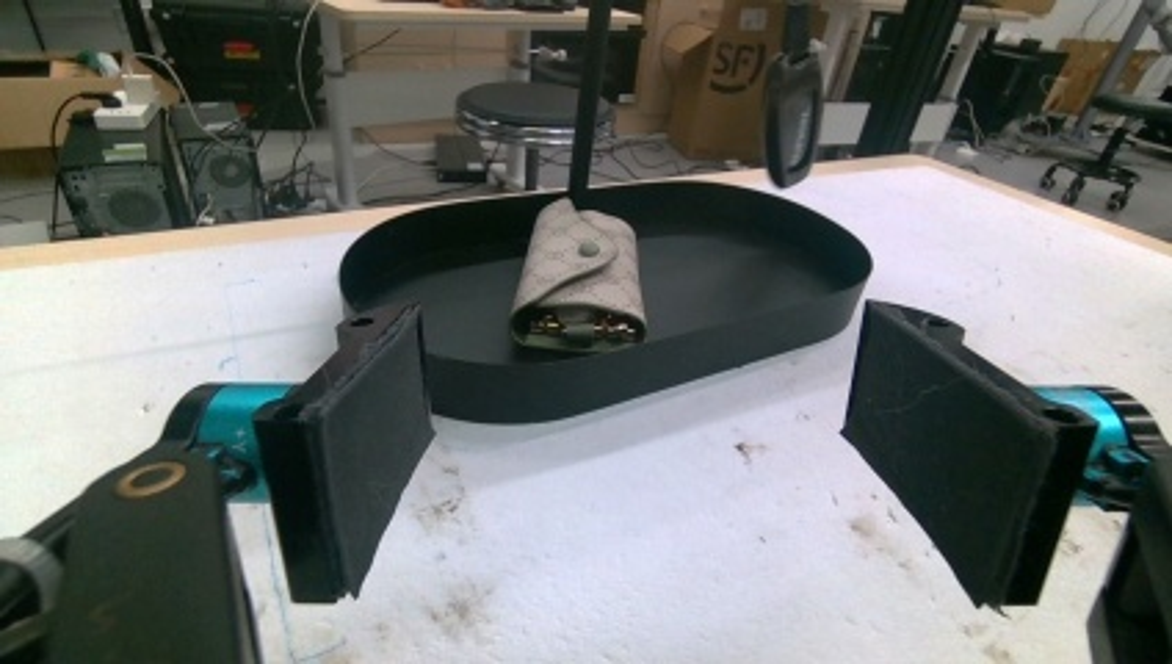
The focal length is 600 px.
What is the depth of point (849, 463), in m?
0.243
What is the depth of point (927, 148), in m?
2.337
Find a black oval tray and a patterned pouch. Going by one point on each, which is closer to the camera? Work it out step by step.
Black oval tray: pixel (755, 269), depth ≈ 37.8 cm
Patterned pouch: pixel (579, 297), depth ≈ 27.2 cm
Depths: 27.2 < 37.8
Answer: patterned pouch
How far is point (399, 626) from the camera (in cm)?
17.0
